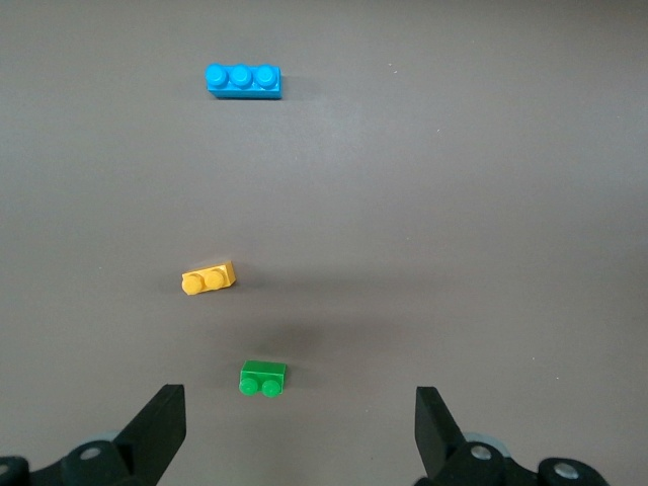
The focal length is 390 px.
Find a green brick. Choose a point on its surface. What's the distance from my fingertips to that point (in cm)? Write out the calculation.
Where the fingertips would meet: at (302, 395), depth: about 16.4 cm
Green brick: at (264, 377), depth: about 56.4 cm
Ahead = object depth - fingertip depth = 56.4 - 16.4 = 40.0 cm
Right of the fingertips: about -8.0 cm
Down from the fingertips: about 12.5 cm
Total distance = sqrt(ahead^2 + right^2 + down^2) = sqrt(40.0^2 + (-8.0)^2 + 12.5^2) = 42.7 cm
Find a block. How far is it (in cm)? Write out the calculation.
Pixel: (228, 81)
Edges: (207, 81), (280, 81)
Span in the image = 280 - 207 = 73 px
Real span: about 9.4 cm
Distance from the camera = focal length * real span / span in the image = 390 * 9.4 / 73 = 50.2 cm
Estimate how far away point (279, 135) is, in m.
0.556
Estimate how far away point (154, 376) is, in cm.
60.6
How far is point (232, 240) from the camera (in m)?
0.577
